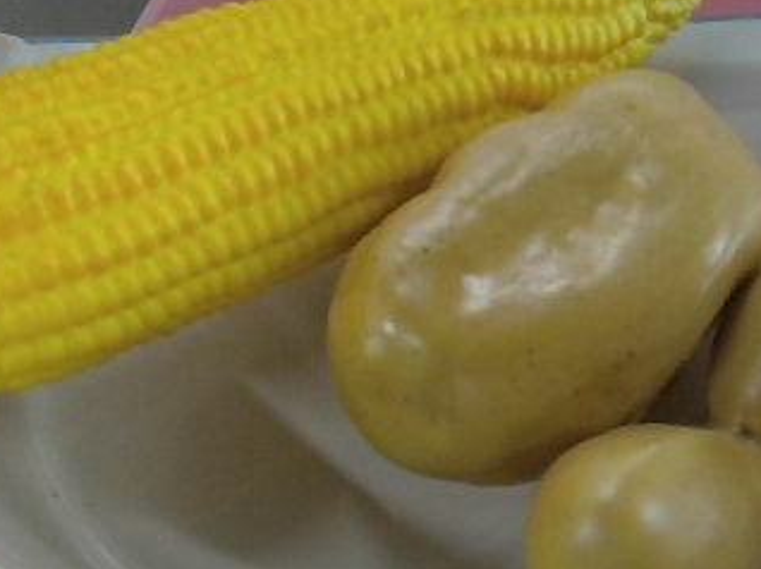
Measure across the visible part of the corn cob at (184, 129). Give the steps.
Real size: about 4.8 cm
Opposite edges: (148, 30), (246, 298)
Size in pixels = sqrt((246 - 148)^2 + (298 - 30)^2) = 285 px
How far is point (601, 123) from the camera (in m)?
0.185
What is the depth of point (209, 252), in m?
0.179
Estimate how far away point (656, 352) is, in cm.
18.3
